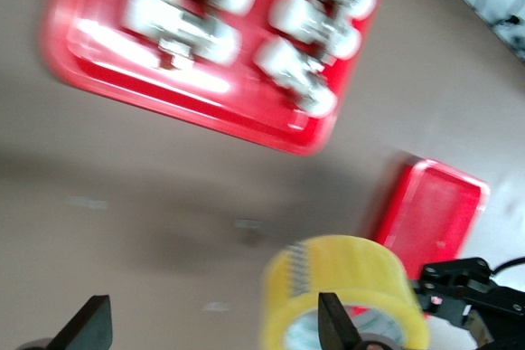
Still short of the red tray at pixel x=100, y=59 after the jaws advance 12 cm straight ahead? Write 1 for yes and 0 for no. 1
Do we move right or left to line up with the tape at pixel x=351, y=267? right
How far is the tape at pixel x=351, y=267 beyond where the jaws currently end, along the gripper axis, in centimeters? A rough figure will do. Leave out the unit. 9
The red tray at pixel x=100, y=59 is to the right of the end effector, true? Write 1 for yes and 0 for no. 0
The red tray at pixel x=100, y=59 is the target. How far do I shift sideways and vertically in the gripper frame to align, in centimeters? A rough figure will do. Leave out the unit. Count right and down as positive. -12, -15
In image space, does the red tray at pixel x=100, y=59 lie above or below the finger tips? above
